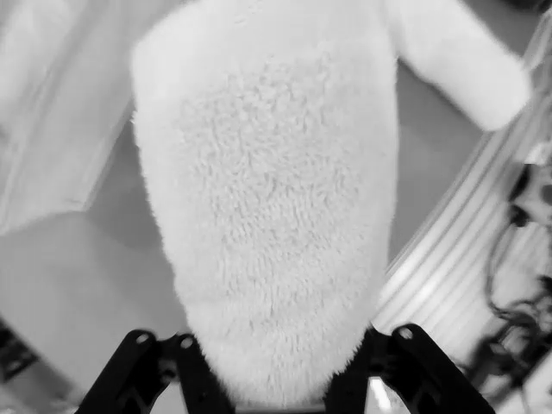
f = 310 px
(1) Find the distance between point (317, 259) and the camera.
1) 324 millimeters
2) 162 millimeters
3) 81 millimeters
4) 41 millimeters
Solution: 3)
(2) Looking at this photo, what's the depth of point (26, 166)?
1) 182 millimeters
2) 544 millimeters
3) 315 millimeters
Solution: 1)
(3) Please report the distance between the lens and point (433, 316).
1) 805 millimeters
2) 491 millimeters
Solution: 2)
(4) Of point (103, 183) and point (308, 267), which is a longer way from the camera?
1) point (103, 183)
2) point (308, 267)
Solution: 1)
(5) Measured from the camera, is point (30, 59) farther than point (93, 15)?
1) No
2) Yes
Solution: 2)
